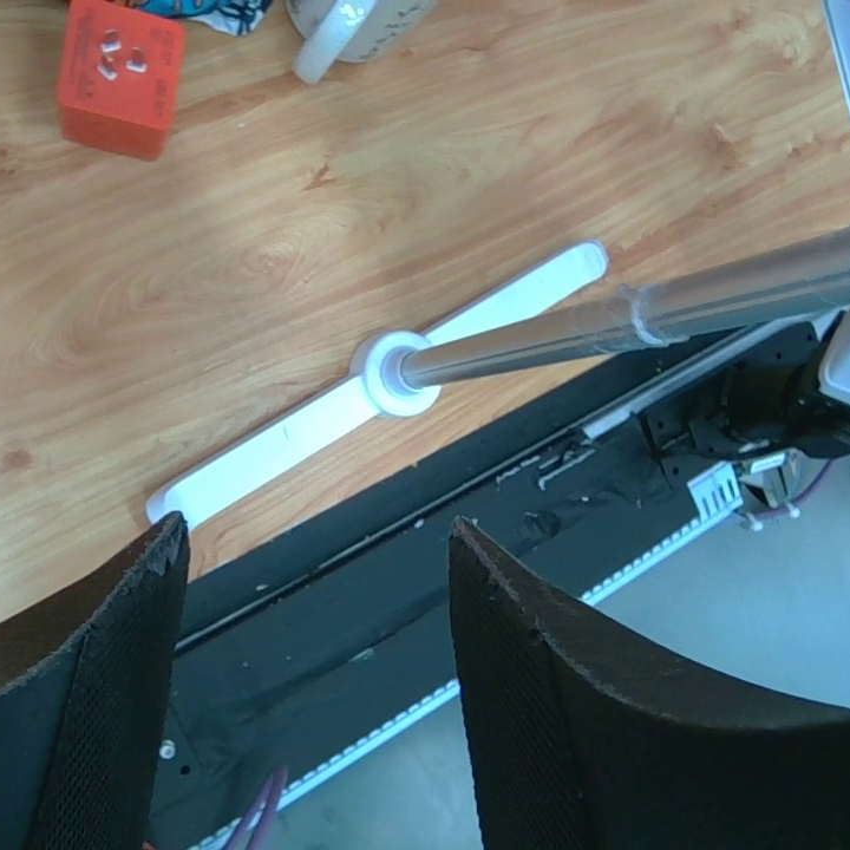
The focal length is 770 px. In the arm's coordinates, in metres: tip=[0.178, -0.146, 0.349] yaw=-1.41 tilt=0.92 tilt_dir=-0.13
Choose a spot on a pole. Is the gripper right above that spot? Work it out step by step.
Pole: at (708, 293)
Going straight down, the gripper lands at: (130, 457)
Gap right in the picture ~ 0.152 m
Gap up in the picture ~ 0.064 m
Picture right, in the arm's axes = (cos(yaw), sin(yaw)) = (cos(-1.41), sin(-1.41)) = (0.160, -0.987)
Picture up, in the arm's axes = (-sin(yaw), cos(yaw)) = (0.987, 0.160)
Move = gap right * picture right + gap up * picture up = 0.152 * (0.160, -0.987) + 0.064 * (0.987, 0.160) = (0.087, -0.140) m
Target = tip + move = (0.178, -0.146) + (0.087, -0.140) = (0.265, -0.286) m
Distance to move = sqrt(0.087**2 + (-0.140)**2) = 0.165 m
Lined up (within 0.02 m)? 0.165 >= 0.02, so no
